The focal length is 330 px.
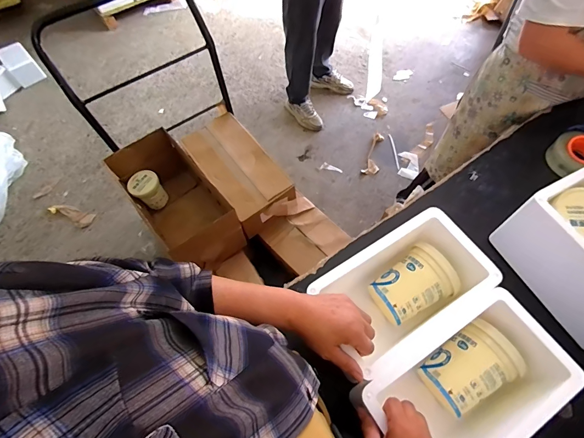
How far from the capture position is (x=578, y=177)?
0.601m

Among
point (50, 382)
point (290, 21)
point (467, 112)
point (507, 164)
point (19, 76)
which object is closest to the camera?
point (50, 382)

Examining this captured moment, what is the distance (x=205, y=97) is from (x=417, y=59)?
1.368m

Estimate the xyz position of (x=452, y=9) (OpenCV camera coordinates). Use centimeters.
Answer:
(111.1, -145.0, 225.8)

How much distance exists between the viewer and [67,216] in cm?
170.7

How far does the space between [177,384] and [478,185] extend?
81.6 centimetres

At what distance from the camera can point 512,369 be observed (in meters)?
0.539

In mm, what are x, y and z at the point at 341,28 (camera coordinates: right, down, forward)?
(346, -1313, 2284)

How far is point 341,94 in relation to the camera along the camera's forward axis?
203.2cm

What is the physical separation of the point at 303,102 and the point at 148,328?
1.797m

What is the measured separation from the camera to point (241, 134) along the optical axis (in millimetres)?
1345

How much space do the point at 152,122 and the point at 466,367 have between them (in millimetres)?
2058

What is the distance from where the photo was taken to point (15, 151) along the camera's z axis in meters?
1.885

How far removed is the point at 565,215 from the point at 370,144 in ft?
4.261

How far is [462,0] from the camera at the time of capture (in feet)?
7.459

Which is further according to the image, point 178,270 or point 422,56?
point 422,56

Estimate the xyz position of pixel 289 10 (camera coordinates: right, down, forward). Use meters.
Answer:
(-0.009, -0.883, 1.410)

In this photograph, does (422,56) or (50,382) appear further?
(422,56)

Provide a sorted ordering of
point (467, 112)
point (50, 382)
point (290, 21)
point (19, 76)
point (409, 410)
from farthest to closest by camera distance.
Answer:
1. point (19, 76)
2. point (290, 21)
3. point (467, 112)
4. point (409, 410)
5. point (50, 382)

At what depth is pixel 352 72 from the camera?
7.092ft

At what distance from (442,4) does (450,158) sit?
173.7 centimetres

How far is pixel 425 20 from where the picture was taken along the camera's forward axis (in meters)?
2.241

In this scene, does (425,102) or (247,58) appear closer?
(425,102)
